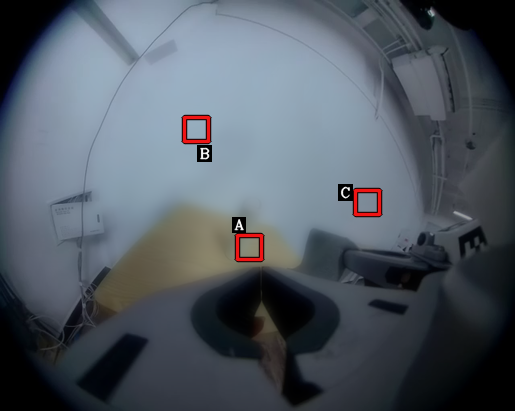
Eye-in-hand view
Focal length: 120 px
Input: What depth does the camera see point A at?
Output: 0.46 meters
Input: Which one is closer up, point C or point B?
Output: Point B
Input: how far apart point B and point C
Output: 1.60 meters
